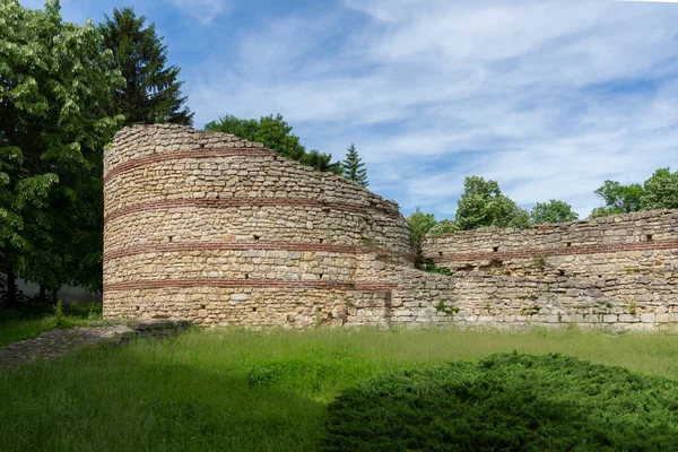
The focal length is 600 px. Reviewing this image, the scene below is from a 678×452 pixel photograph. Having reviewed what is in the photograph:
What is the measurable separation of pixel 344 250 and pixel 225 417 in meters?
7.74

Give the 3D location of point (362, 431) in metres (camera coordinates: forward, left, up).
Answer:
(5.75, -0.22, -1.98)

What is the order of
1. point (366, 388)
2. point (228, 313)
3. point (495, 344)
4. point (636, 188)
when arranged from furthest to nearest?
1. point (636, 188)
2. point (228, 313)
3. point (495, 344)
4. point (366, 388)

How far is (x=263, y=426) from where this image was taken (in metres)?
6.27

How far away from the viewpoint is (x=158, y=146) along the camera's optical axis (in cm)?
1420

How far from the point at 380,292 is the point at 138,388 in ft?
23.8

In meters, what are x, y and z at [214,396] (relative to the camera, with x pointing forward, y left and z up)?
(7.35, 1.54, -2.10)

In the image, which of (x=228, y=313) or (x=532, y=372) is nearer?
(x=532, y=372)

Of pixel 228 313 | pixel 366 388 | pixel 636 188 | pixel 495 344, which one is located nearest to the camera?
pixel 366 388

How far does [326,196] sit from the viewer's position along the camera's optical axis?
1401 centimetres

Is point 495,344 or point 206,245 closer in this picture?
point 495,344

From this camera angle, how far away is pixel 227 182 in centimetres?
1369

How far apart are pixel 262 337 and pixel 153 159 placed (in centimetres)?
542

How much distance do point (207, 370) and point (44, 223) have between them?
10.5 metres

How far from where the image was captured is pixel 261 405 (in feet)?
23.2

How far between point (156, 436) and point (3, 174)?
38.9 feet

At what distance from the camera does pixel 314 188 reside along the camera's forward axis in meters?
13.9

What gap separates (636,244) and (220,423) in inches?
477

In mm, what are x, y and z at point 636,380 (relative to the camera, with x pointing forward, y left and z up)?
(7156, -3581, -1855)

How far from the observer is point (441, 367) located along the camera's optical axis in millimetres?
8156

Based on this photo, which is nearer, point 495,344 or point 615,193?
point 495,344

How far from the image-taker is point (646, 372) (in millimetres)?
8211

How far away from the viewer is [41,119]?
1795cm
